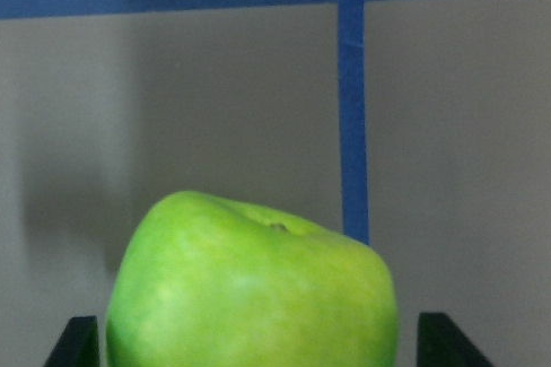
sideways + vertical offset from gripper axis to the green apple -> Left 0.1 in / up 0.5 in.
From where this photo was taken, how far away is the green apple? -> Approximately 5.7 in.
